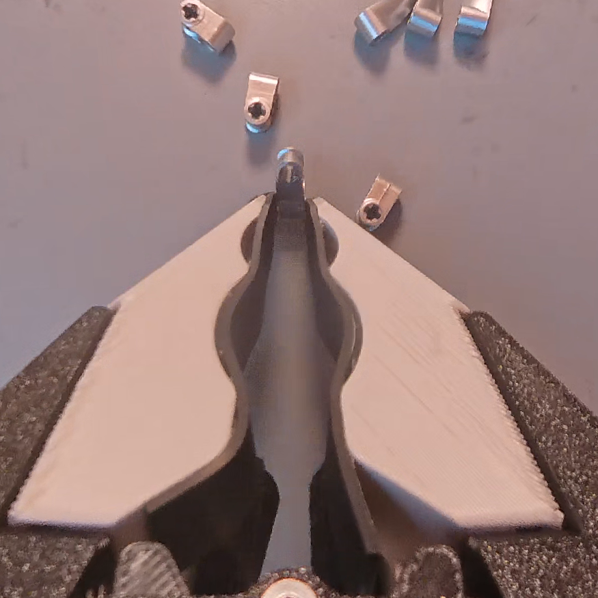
Which lies at the greater depth: pixel [441, 584] or pixel [191, 396]? Reply in plain English. Answer: Pixel [191, 396] is deeper.
Can you measure pixel [191, 396] to pixel [545, 141]? Reply in plain English. Answer: 129 mm or so.
Guess how far pixel [222, 9] is from the lens. Reply in plain English. Answer: Depth: 154 mm.
So how far away from us is pixel [545, 141] in this picture? Reply in plain English. Answer: Estimated at 156 mm.
how far is it pixel [441, 584] to pixel [222, 9]
Reply in plain English. Answer: Close to 153 mm.
